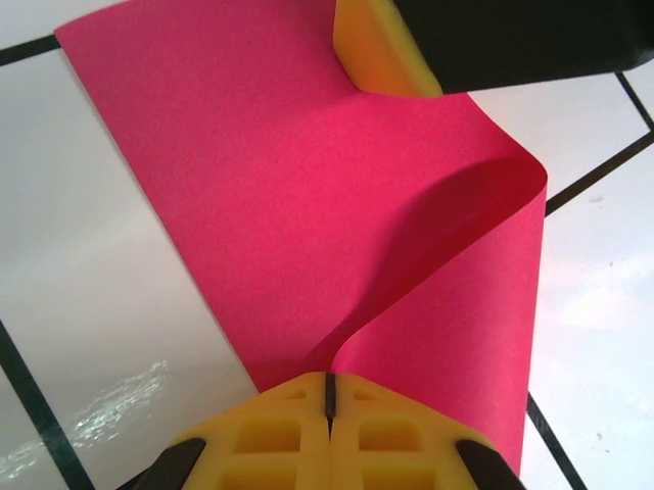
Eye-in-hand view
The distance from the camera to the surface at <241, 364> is 95 mm.
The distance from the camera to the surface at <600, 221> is 129 mm.
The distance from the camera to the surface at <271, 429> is 71 mm.
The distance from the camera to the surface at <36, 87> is 94 mm.
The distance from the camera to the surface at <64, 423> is 84 mm.
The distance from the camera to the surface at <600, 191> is 131 mm.
